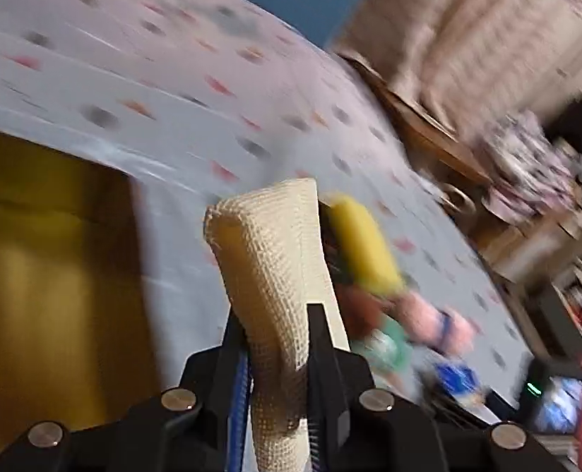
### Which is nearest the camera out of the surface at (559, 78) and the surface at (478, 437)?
The surface at (478, 437).

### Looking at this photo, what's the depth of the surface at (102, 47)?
46.0 cm.

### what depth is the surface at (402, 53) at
118.4 cm.

